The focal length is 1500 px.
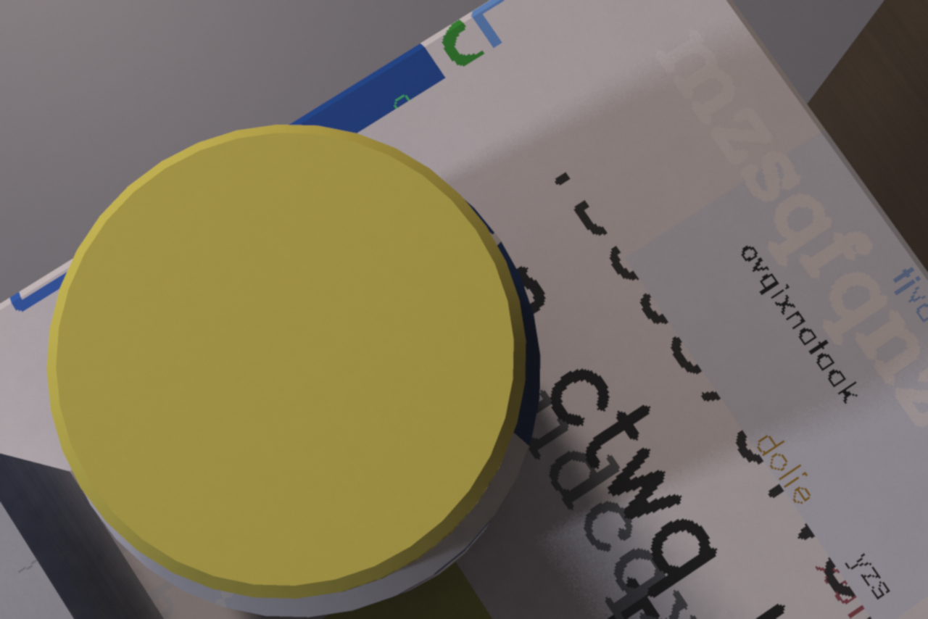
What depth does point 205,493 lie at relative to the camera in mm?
233

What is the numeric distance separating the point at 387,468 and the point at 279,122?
0.850m

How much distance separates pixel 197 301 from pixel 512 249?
12.9 centimetres

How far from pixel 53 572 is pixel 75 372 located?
55 millimetres

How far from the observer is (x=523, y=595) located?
0.341 m

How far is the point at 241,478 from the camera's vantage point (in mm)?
233

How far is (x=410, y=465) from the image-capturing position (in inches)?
9.19

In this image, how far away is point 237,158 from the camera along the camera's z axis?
9.52 inches

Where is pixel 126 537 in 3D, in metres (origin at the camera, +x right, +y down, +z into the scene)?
(-0.052, 0.035, 0.233)

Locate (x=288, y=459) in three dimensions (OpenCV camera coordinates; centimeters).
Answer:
(-2.7, 2.3, 23.3)

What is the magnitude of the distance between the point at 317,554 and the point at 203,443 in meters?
0.025

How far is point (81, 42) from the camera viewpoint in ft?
3.509

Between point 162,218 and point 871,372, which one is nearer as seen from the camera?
point 162,218

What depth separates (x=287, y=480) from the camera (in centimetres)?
23.3

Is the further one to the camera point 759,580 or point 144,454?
point 759,580

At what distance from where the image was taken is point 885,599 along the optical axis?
0.341 m

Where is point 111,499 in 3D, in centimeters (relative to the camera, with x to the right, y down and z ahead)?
(-5.5, 2.9, 23.2)

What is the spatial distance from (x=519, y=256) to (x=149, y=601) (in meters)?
0.116

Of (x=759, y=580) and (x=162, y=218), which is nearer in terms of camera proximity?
(x=162, y=218)

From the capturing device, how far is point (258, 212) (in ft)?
0.788

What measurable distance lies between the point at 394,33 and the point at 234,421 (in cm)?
86.4
